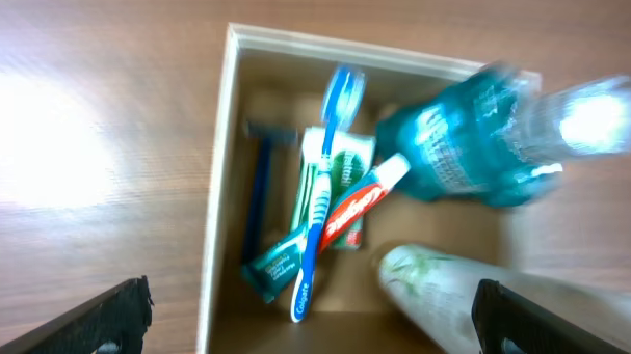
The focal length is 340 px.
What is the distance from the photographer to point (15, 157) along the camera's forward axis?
25.0cm

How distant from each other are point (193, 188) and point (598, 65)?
16.82 inches

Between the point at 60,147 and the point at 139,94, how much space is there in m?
0.07

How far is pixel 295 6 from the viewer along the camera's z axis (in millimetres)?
295

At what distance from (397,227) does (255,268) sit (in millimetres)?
134

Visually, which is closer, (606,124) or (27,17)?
(606,124)

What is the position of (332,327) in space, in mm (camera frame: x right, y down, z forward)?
(13, 118, 265)

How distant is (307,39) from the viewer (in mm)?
296

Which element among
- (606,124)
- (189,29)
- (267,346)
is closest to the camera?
(606,124)

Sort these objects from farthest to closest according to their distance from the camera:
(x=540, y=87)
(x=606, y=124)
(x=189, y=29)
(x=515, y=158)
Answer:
(x=540, y=87)
(x=189, y=29)
(x=515, y=158)
(x=606, y=124)

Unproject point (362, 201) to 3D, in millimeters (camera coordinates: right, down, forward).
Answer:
(34, 18, 249)

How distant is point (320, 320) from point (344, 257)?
0.180 feet

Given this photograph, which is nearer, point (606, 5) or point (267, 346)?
point (267, 346)

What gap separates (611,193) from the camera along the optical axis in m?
0.35

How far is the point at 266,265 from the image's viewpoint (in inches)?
9.50

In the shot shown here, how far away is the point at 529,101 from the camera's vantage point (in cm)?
17.0

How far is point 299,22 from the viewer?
296 mm

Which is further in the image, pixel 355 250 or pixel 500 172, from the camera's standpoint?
pixel 355 250

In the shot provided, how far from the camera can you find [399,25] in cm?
31.4

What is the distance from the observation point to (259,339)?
234 mm

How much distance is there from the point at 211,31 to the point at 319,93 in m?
0.10

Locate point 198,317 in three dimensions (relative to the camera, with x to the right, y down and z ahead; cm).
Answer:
(-9.4, 11.3, 27.0)

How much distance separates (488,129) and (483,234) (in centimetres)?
17.1
